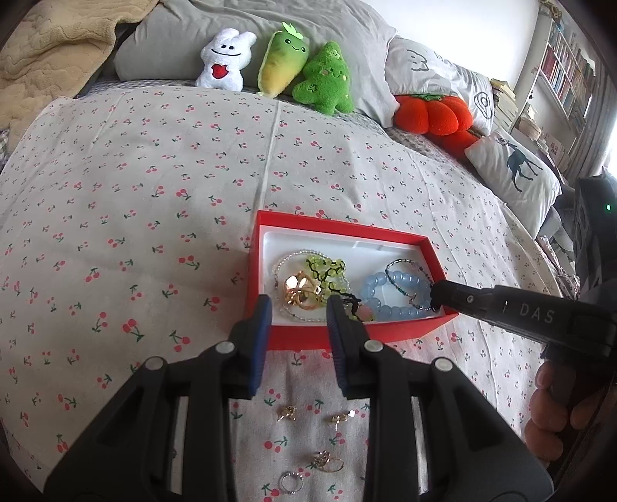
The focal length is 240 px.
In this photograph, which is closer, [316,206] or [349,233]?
[349,233]

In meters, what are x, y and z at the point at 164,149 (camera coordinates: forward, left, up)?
(0.271, 0.184, 0.129)

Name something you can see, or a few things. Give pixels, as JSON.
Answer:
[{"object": "slippery gold rings", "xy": [299, 294]}]

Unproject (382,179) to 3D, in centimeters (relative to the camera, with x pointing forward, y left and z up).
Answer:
(36.8, -13.9, 10.6)

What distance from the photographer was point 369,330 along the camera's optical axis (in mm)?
149

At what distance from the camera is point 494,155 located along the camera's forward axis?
568mm

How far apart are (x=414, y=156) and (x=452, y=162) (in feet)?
1.051

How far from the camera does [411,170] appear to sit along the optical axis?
40.7 centimetres

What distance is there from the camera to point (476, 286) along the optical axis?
281 mm

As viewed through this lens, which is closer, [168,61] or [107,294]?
[107,294]

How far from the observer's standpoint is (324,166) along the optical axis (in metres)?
0.334

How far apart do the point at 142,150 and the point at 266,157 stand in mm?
179

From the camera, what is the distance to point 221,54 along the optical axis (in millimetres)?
388

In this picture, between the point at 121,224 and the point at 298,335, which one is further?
the point at 121,224

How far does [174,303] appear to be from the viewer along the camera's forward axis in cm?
15.8

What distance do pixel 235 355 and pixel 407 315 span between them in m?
0.147

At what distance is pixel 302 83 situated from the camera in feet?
1.564

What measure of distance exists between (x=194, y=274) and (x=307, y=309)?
9.5 cm
